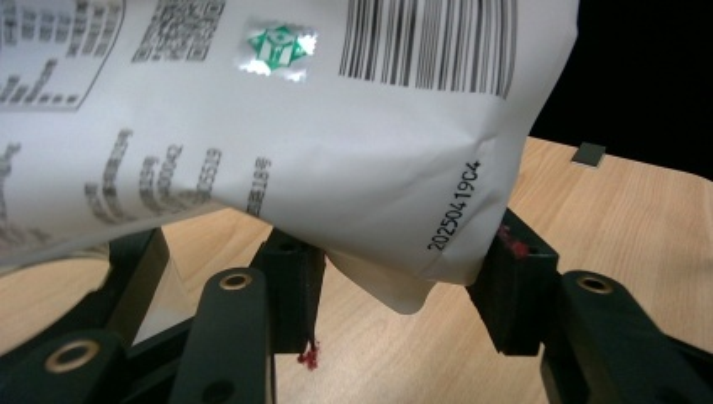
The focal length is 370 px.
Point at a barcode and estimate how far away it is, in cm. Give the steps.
Position in the image: (422, 44)
Edge pixels: (347, 32), (514, 49)
Size in the image = √((514 − 347)² + (49 − 32)²) = 168 px
True size ≈ 2.7 cm
Distance = focal length × true size ÷ size in the image = 370 × 2.7 ÷ 168 = 5.9 cm
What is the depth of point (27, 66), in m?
0.069
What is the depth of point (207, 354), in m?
0.051
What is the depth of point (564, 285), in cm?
6.7
